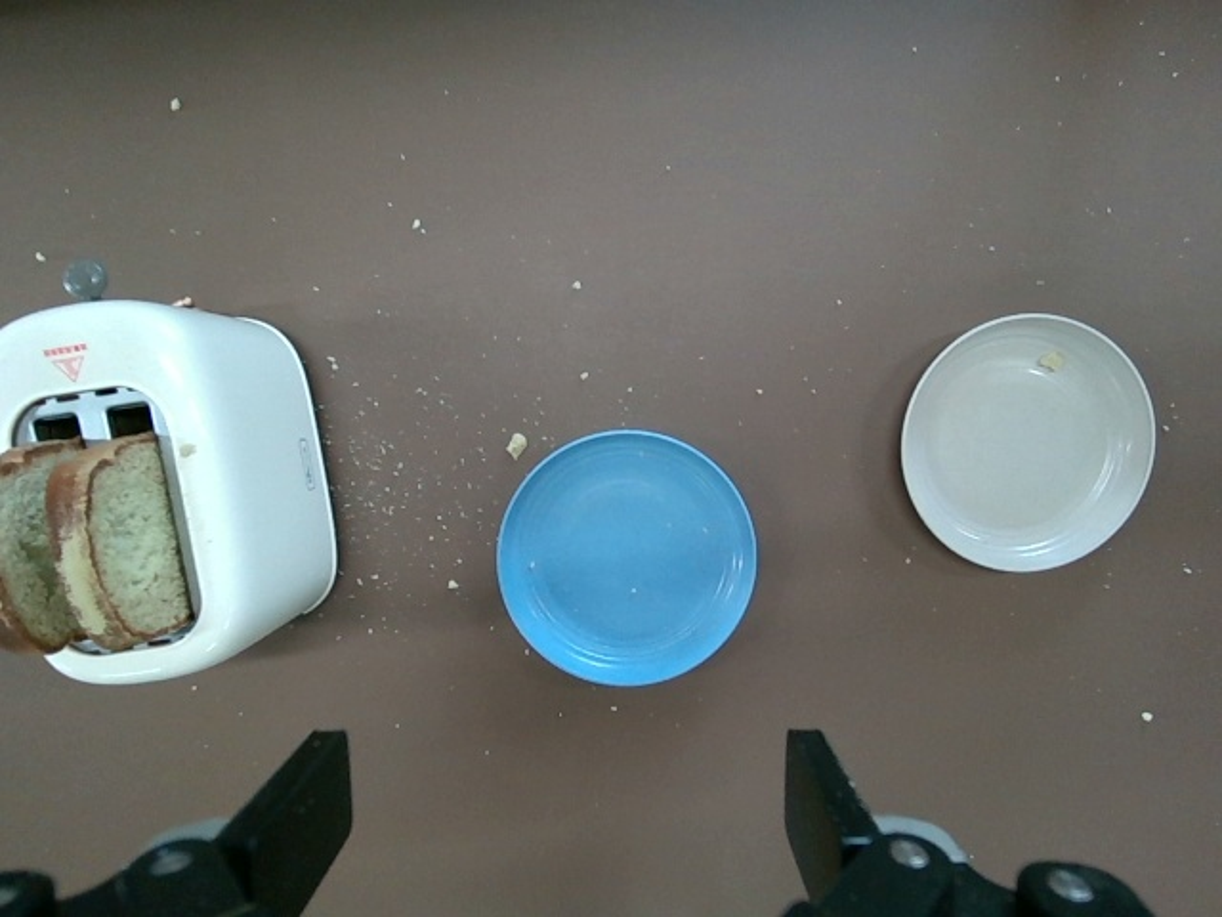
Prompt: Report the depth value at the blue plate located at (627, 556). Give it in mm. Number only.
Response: 581

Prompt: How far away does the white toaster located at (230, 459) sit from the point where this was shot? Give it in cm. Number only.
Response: 43.4

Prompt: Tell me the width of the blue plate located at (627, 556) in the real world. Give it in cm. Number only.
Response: 19.8

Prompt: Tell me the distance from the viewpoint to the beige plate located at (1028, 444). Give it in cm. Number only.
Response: 57.3

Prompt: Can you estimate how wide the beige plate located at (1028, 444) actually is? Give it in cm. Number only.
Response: 19.3

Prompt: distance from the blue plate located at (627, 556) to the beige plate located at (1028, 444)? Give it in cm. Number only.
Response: 32.5

